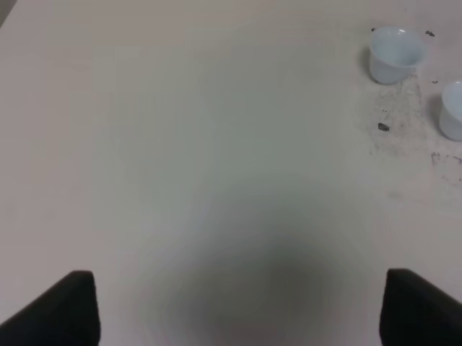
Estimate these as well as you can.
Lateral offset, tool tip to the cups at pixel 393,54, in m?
0.164 to the right
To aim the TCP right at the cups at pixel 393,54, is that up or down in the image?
up
